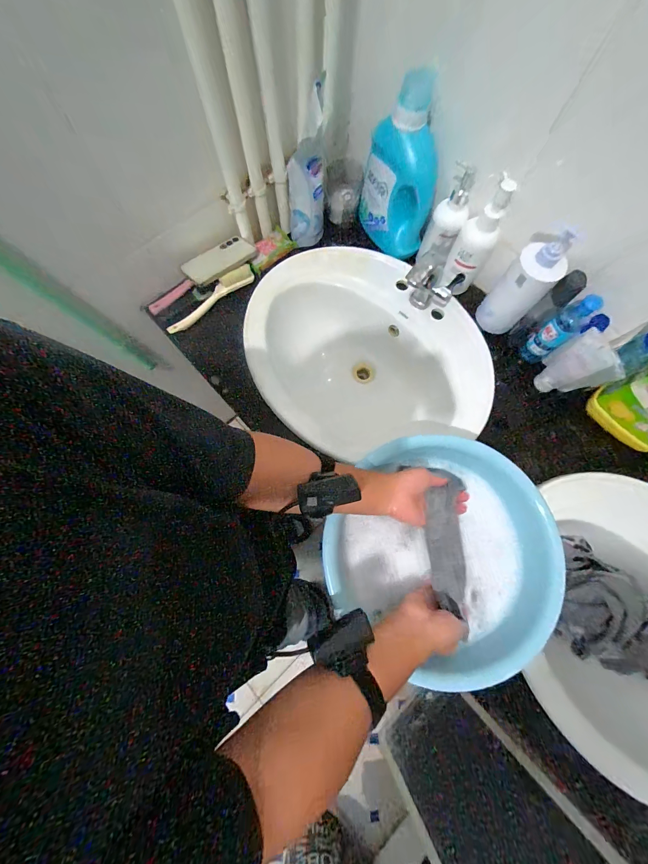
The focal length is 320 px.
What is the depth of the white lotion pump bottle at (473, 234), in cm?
60.3
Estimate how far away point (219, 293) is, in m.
0.650
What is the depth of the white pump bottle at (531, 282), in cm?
59.5
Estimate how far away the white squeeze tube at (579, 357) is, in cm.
58.2
